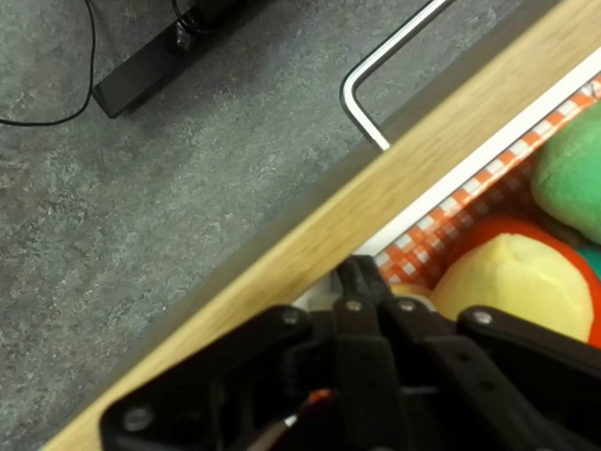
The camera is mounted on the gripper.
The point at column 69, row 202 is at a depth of 1.00m.
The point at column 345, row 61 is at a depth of 0.94m.
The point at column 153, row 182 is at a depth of 0.99m.
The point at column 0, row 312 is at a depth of 1.03m.
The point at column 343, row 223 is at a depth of 0.15m.
